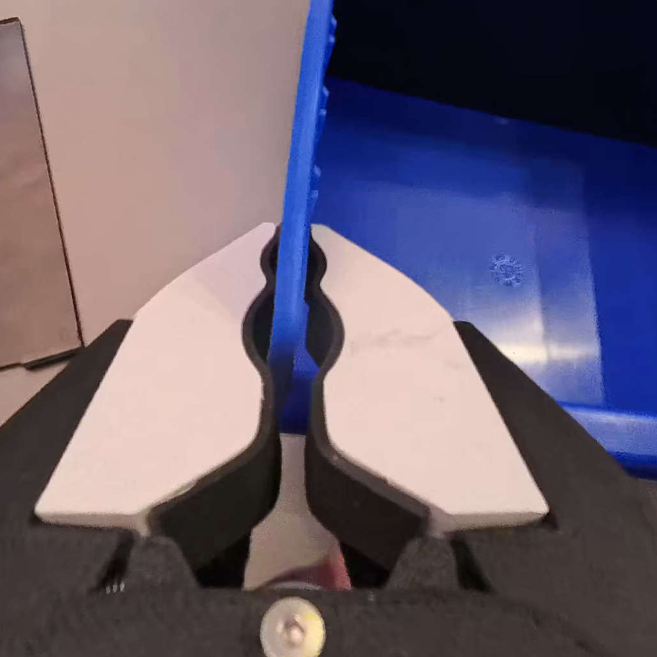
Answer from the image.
Query: Please tell me the depth of the spot at pixel <576, 323> as seen from the camera.
Result: 8.7 inches
Query: Please tell me the depth of the spot at pixel <345, 373> as seen from the camera.
Result: 3.3 inches
Query: Please tell me the depth of the spot at pixel <114, 262> as seen from the camera.
Result: 8.8 inches
Query: Please tell me the depth of the spot at pixel <571, 298> as seen from the camera.
Result: 8.8 inches
Query: Please tell me the depth of the spot at pixel <395, 121> as seen from the camera.
Result: 8.6 inches
